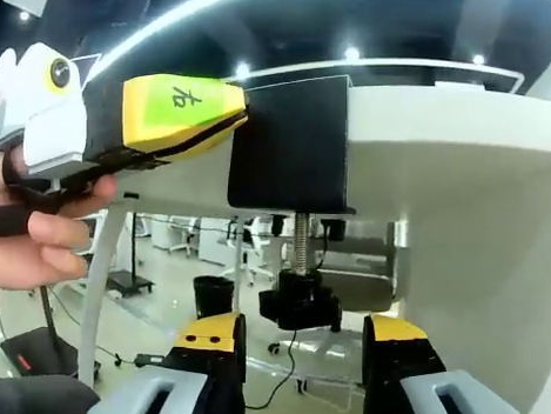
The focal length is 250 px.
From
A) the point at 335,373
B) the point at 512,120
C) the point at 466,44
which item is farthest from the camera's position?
the point at 466,44

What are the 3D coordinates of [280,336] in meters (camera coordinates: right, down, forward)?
(0.008, 0.730, 1.262)

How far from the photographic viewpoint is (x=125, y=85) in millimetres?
71

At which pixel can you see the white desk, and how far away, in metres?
(472, 137), 0.064 metres

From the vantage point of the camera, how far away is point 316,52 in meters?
2.809

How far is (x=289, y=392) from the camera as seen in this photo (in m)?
0.769

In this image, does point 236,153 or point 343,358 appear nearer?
point 236,153

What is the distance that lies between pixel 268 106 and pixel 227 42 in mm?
3498

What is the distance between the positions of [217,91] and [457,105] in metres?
0.089

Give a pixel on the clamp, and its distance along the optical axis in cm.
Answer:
(291, 145), 9.0 cm

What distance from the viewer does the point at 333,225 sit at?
0.637m

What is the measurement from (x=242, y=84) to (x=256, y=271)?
283.5 centimetres

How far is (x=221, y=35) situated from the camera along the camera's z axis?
8.663 ft

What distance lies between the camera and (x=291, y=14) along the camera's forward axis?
7.273 ft

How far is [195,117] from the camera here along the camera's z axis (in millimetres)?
81

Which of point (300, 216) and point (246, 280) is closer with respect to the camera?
point (300, 216)

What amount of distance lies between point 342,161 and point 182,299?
1915 mm

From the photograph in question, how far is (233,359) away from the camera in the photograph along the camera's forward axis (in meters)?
0.073

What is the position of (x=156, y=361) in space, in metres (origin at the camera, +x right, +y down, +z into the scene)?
(-0.525, 0.651, 0.817)
